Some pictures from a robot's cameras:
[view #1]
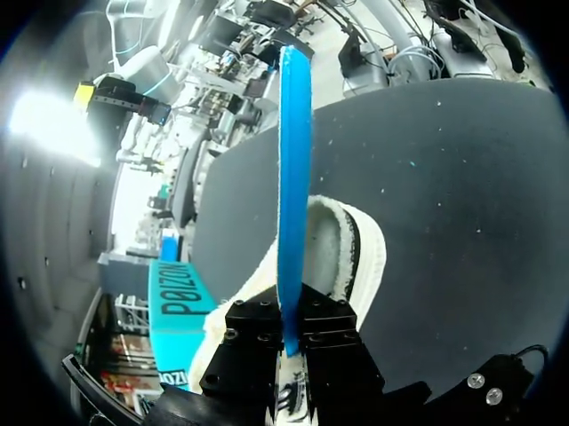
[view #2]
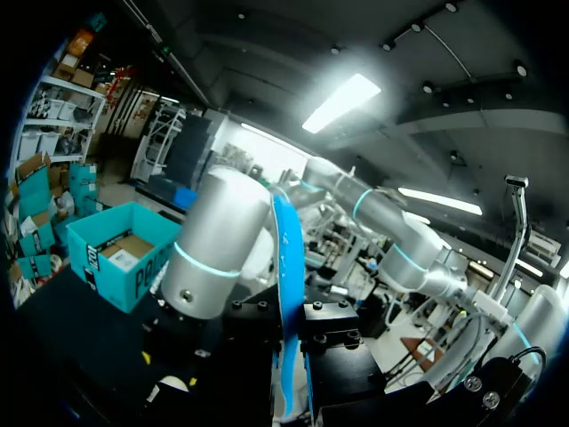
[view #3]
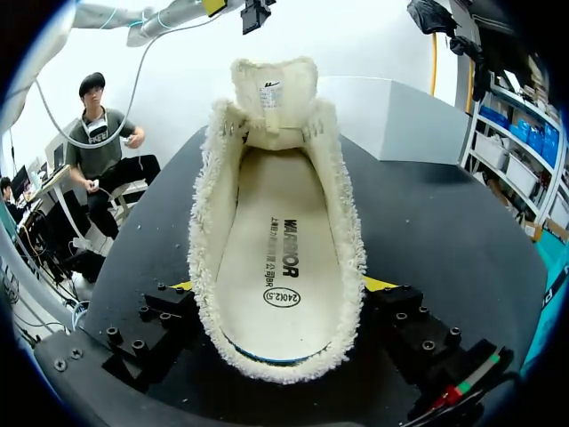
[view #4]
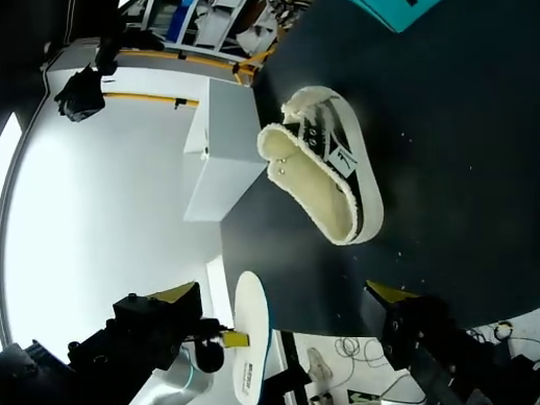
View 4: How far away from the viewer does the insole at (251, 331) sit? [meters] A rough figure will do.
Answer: 0.29 m
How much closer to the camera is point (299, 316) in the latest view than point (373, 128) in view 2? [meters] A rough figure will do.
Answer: 2.49 m
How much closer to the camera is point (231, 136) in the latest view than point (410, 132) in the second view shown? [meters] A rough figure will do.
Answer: 1.77 m
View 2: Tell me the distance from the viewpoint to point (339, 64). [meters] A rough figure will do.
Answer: 1.81 m
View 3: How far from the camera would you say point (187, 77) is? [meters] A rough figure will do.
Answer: 1.02 m
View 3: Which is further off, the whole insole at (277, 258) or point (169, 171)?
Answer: point (169, 171)
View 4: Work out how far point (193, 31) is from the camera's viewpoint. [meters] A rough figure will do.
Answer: 1.83 m
